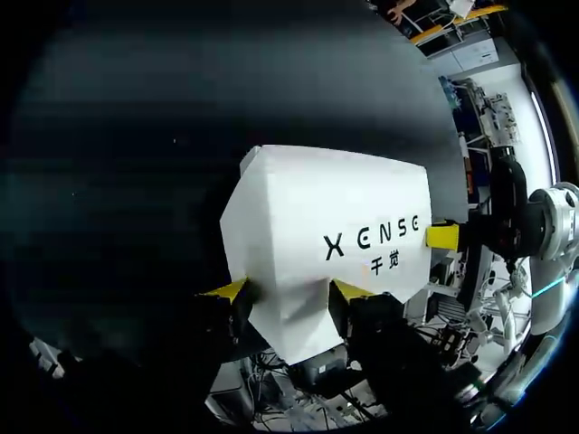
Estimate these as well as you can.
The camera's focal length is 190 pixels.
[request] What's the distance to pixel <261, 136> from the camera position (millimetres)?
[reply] About 140mm.
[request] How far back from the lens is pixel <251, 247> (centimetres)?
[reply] Depth: 10.4cm.
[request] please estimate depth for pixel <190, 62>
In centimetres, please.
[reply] Roughly 11.0cm from the viewpoint.
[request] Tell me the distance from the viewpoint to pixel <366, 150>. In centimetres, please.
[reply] 18.9cm, roughly.
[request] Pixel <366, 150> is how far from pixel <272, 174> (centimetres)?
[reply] About 14.1cm.
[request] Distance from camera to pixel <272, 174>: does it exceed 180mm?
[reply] No
